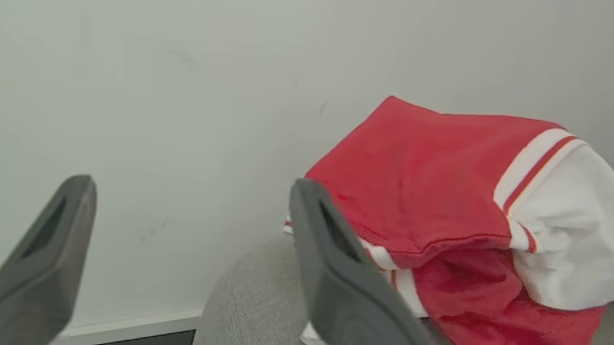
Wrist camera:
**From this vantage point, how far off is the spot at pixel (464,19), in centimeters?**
61.6

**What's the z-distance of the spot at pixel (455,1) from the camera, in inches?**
23.7

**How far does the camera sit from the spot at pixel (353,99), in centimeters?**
61.9

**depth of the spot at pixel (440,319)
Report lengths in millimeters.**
267

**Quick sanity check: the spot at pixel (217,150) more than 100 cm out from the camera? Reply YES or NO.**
NO

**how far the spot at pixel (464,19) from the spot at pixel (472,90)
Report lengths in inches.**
3.6

